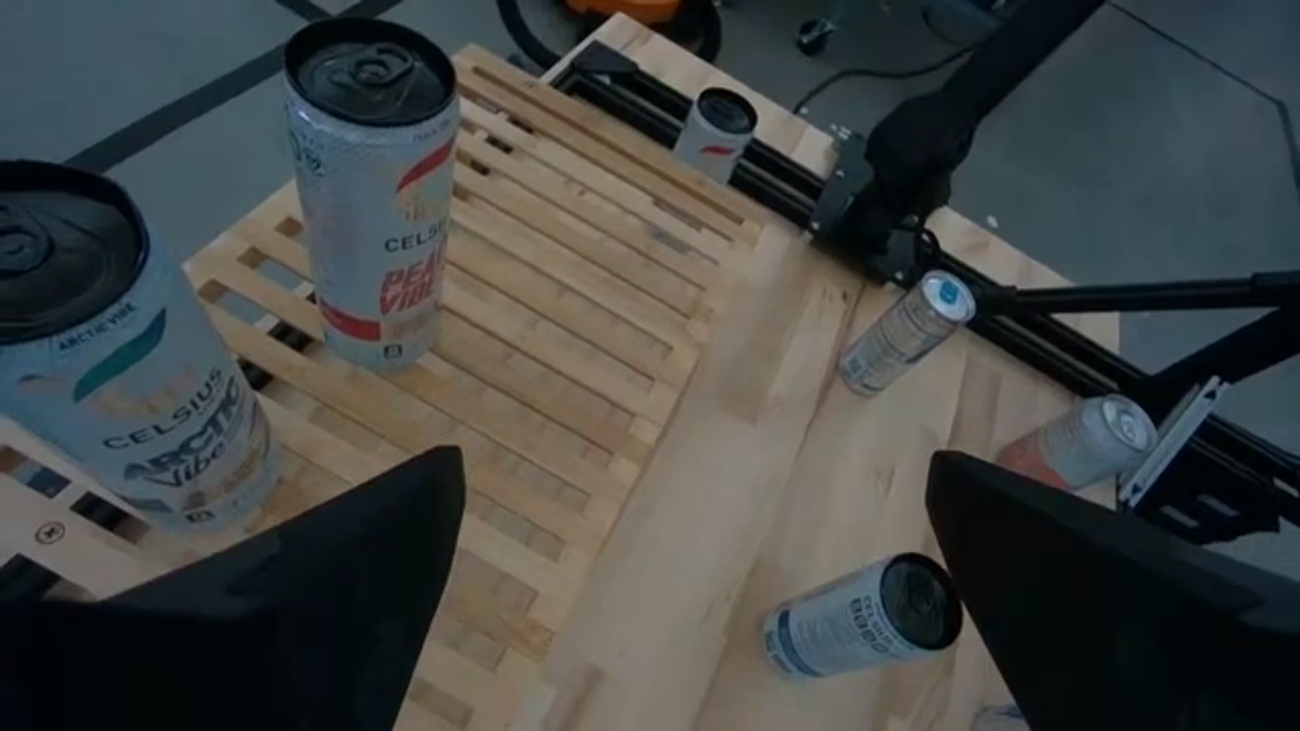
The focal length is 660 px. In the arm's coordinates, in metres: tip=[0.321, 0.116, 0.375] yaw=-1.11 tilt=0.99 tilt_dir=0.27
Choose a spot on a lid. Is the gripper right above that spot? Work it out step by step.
Lid: at (74, 242)
Going straight down, the gripper lands: below the picture
Error right in the picture ≈ -0.145 m
Error up in the picture ≈ 0.071 m
Picture right, in the arm's axes = (cos(yaw), sin(yaw)) = (cos(-1.11), sin(-1.11)) = (0.445, -0.896)
Picture up, in the arm's axes = (-sin(yaw), cos(yaw)) = (0.896, 0.445)
Move = error right × picture right + error up × picture up = -0.145 × (0.445, -0.896) + 0.071 × (0.896, 0.445) = (-0.001, 0.162) m
New position = tip + move = (0.321, 0.116) + (-0.001, 0.162) = (0.320, 0.278) m
Length of the move = √((-0.001)² + 0.162²) = 0.162 m
Lined up (within 0.02 m)? 0.162 ≥ 0.02, so no
